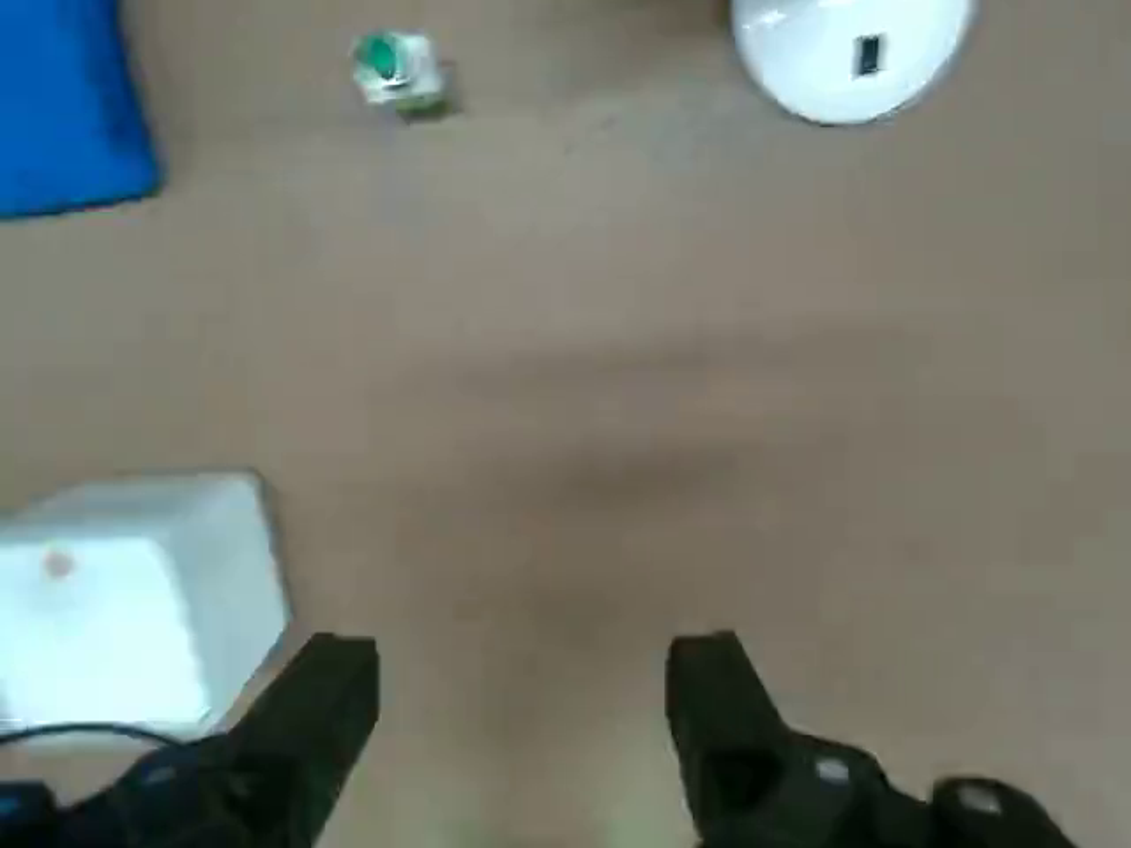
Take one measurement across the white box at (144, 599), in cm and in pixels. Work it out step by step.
Physical size ~ 17.2 cm
Opposite edges: (144, 477), (144, 725)
Size in pixels = 725 - 477 = 248 px
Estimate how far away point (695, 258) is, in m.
0.459
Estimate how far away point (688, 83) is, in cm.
43.0
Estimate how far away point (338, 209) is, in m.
0.458
